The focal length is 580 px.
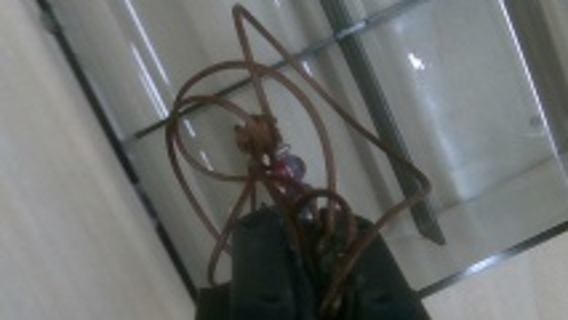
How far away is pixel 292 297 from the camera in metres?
0.080

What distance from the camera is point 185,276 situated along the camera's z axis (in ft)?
0.569

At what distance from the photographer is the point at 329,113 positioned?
0.173 m

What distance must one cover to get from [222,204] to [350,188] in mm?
39

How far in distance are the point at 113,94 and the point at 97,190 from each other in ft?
0.094

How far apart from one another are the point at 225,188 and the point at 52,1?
0.235ft

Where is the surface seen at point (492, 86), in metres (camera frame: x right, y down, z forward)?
(0.061, -0.021, 0.177)

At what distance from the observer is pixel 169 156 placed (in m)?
0.170

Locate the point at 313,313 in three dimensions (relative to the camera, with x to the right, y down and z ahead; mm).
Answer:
(4, 23, 85)

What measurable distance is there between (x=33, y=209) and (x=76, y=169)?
0.058 ft

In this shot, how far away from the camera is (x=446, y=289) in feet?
0.602

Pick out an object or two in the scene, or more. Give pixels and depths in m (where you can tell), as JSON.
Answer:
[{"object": "tangled brown cord", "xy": [257, 118]}, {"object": "box", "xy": [505, 57], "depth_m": 0.176}]

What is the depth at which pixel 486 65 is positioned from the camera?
176 millimetres

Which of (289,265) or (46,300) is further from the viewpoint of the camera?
(46,300)

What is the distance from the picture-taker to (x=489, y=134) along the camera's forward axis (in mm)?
178

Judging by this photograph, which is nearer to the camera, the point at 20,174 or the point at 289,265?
the point at 289,265

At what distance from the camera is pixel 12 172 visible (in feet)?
0.544
